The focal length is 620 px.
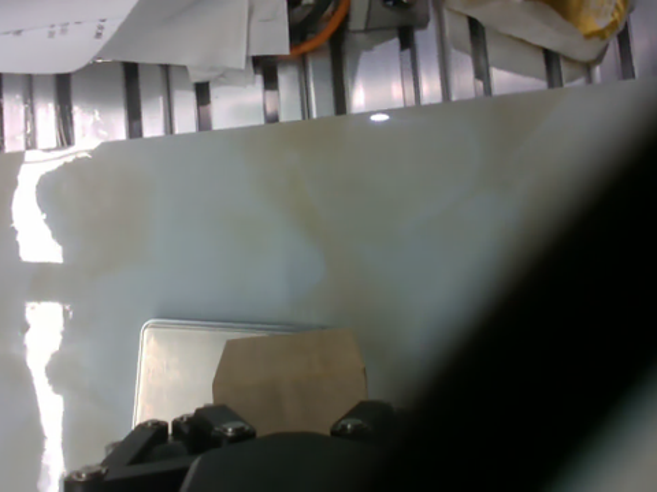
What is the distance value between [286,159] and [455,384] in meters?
0.157

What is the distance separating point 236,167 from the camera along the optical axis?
352mm

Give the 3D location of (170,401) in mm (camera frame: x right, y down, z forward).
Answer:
(-86, 85, 335)

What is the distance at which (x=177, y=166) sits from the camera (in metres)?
0.352

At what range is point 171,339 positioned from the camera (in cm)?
33.8

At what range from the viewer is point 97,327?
0.346 m

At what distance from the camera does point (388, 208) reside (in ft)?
1.148

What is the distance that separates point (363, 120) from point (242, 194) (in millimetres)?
81

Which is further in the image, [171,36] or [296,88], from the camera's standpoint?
[296,88]

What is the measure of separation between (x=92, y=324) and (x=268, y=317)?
10.0 cm

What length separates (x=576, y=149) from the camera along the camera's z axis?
0.351 meters

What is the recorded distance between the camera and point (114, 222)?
0.350 metres

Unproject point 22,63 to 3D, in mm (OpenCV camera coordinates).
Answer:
(-166, -99, 329)

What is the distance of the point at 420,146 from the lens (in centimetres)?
35.2

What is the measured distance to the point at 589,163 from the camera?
0.351 metres

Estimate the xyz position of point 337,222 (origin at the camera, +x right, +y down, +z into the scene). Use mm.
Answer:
(5, -14, 349)

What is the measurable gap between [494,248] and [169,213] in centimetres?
18.5

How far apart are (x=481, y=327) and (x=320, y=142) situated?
0.136 m

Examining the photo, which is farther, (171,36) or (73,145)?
(73,145)

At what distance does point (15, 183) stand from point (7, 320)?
7.9 cm
